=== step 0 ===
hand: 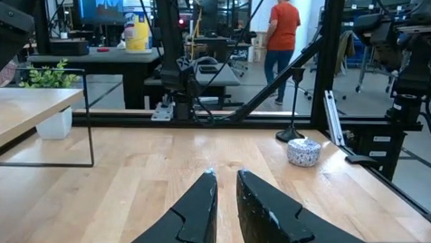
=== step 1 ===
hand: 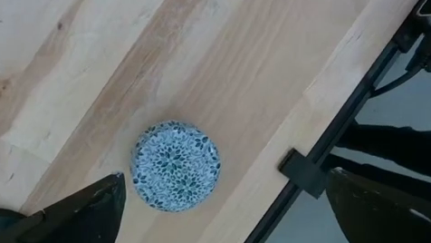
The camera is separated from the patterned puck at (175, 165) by 195 millimetres.
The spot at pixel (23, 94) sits 189 millimetres from the camera.
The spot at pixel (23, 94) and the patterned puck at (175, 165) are 113 millimetres apart.
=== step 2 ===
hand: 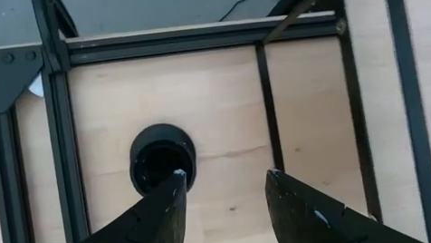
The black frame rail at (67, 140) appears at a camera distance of 271 millimetres.
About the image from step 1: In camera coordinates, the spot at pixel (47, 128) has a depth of 199 millimetres.
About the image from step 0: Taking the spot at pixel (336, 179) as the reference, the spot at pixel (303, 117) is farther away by 317 millimetres.
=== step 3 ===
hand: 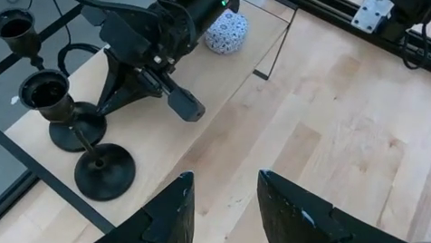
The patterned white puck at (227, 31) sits 404 millimetres from the camera.
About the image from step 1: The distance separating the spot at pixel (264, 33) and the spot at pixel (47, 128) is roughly 181 millimetres.
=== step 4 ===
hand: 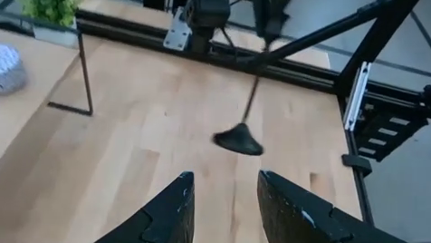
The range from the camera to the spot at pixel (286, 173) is 556 millimetres.
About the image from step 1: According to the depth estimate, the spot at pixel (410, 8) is 292 millimetres from the camera.
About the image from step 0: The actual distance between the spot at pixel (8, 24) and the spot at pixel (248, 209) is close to 398 millimetres.
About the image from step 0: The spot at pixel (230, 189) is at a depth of 485 millimetres.
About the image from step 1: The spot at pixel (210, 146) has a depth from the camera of 203 millimetres.
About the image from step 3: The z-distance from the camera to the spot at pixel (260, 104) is 579 millimetres.
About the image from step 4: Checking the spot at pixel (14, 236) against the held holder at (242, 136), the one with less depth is the spot at pixel (14, 236).
